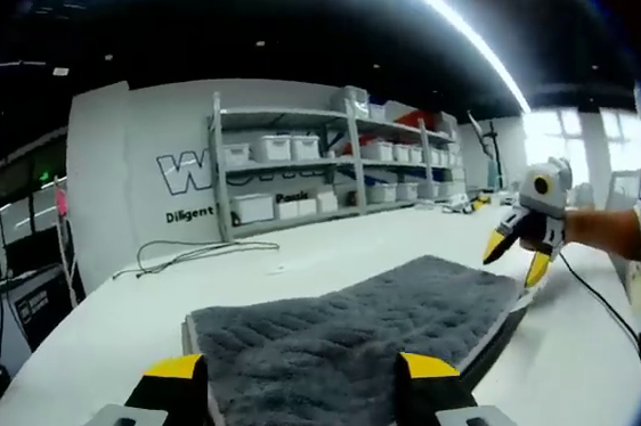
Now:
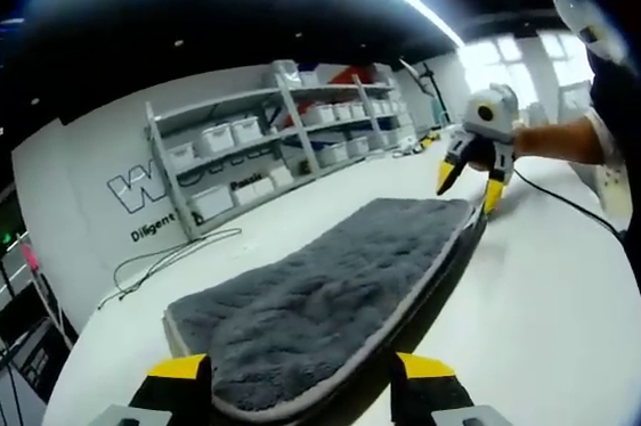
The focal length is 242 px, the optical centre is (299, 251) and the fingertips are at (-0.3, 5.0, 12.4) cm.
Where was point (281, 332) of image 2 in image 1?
[313, 382]
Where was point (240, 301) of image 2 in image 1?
[272, 331]
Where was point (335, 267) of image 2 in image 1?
[380, 321]
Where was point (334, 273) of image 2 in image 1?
[379, 330]
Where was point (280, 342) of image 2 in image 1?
[310, 393]
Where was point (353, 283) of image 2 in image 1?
[399, 346]
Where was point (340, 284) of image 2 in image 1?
[385, 344]
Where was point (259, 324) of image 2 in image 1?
[290, 365]
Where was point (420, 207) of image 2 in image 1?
[469, 276]
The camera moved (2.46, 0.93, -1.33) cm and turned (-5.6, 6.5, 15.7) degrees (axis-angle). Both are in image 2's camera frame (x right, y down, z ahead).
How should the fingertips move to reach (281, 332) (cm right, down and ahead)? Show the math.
Same point in image 1: (313, 382)
Lens distortion: too large to triangulate
Estimated depth ≈ 14.4 cm
Right of the camera ≈ -1.2 cm
Down from the camera ≈ 5.0 cm
From the fingertips = (right, down, depth) − fingertips = (-1.2, 5.0, 14.4) − (-0.3, 5.0, 12.4) = (-0.9, 0.0, 2.0) cm
Would the fingertips close on that exact spot? no
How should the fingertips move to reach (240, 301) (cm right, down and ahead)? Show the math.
Same point in image 1: (272, 331)
Lens distortion: too large to triangulate
Estimated depth ≈ 19.3 cm
Right of the camera ≈ -4.9 cm
Down from the camera ≈ 4.1 cm
From the fingertips = (right, down, depth) − fingertips = (-4.9, 4.1, 19.3) − (-0.3, 5.0, 12.4) = (-4.6, -0.9, 6.9) cm
Would the fingertips close on that exact spot? no
